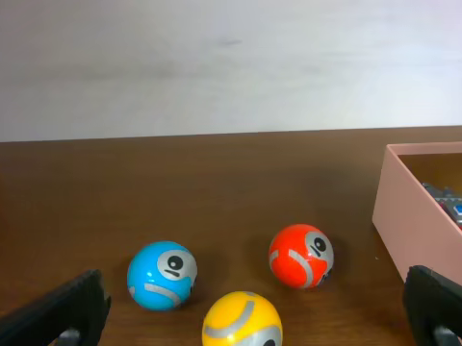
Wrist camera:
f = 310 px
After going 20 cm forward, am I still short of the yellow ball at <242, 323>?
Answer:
No.
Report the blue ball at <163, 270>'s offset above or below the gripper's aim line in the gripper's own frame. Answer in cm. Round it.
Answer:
Down by 11 cm.
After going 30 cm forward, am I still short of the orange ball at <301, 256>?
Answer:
No.
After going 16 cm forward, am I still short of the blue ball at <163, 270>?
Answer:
No.
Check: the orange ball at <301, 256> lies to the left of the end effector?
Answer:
No.
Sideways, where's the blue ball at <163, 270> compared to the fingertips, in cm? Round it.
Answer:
Left by 8 cm.
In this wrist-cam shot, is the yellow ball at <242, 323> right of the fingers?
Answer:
No.
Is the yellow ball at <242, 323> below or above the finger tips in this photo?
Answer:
Below.
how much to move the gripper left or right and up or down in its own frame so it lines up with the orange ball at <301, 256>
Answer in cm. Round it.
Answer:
Right by 4 cm, down by 11 cm.
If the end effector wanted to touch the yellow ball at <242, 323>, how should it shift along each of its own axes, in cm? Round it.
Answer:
Left by 1 cm, down by 11 cm, forward by 7 cm.
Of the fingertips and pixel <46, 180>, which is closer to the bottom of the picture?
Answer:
The fingertips.
